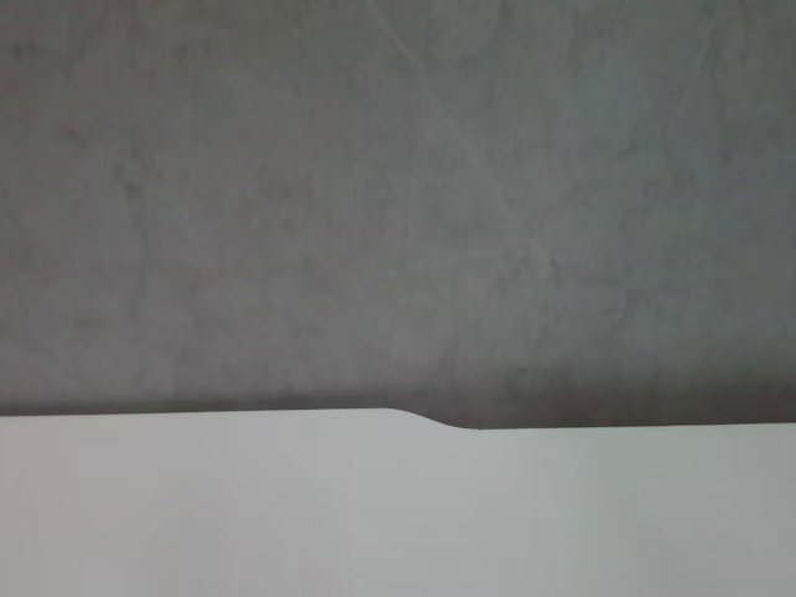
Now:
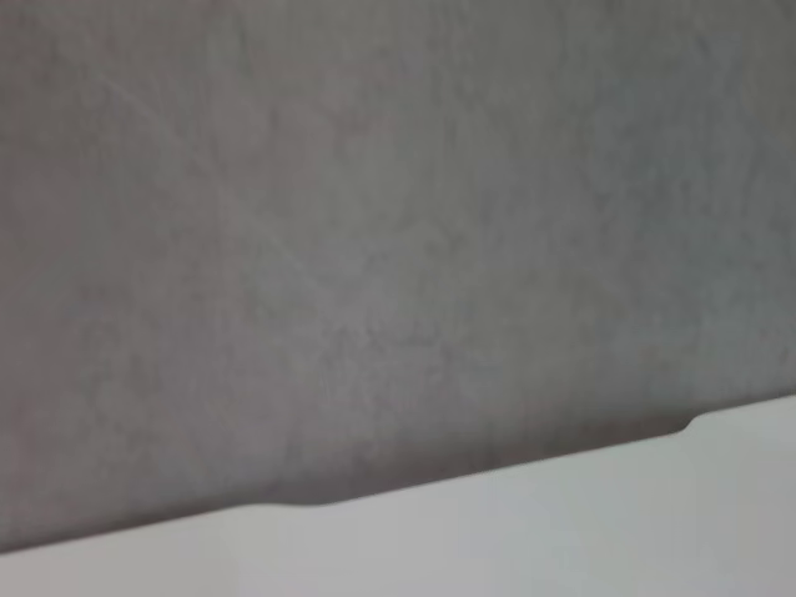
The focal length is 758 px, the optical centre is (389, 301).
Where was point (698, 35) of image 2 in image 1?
out of view
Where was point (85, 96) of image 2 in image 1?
out of view
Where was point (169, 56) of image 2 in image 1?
out of view
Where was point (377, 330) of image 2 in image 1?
[563, 263]
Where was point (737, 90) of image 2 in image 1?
out of view
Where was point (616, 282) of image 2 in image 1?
out of view
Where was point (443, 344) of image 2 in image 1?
[632, 286]
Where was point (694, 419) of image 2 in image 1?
out of view
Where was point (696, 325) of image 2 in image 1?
out of view
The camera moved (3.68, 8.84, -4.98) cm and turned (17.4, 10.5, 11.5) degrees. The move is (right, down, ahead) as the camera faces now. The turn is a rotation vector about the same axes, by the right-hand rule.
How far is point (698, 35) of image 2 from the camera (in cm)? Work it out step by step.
Match in image 1: out of view, so can't triangulate
Depth by eye ≈ 58.3 cm
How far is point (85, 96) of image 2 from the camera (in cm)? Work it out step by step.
Match in image 1: out of view, so can't triangulate
Depth by eye ≈ 42.2 cm
